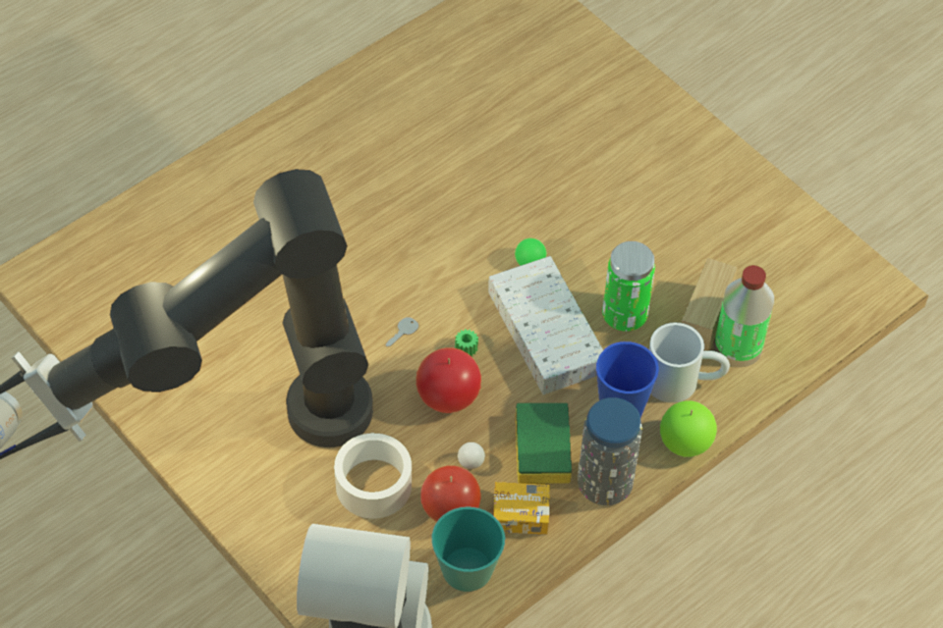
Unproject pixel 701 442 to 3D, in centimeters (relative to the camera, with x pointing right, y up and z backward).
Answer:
(28.8, -16.0, -253.3)

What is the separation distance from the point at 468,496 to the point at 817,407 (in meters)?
1.292

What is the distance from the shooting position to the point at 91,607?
334.6 centimetres

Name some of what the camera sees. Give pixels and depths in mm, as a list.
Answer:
- jar (629,286): 2597 mm
- mug (681,362): 2655 mm

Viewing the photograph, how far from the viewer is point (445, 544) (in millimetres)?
2462

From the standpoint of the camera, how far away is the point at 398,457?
253.1 cm

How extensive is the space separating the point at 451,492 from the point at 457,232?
0.456 m

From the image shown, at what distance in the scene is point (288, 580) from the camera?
2.464 m

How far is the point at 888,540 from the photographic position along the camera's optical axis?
3447 millimetres

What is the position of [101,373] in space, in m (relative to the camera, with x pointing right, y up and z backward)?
(-0.413, -0.066, -2.259)

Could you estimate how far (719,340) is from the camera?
8.667ft

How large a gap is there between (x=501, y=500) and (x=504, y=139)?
0.610m

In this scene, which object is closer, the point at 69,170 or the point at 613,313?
the point at 613,313

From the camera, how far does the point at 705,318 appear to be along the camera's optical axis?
2622mm

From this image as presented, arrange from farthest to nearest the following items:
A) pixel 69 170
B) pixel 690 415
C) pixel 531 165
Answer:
pixel 69 170
pixel 531 165
pixel 690 415

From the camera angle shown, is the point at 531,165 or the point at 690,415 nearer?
the point at 690,415

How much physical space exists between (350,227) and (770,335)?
590 mm

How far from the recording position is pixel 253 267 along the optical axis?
223.6 centimetres
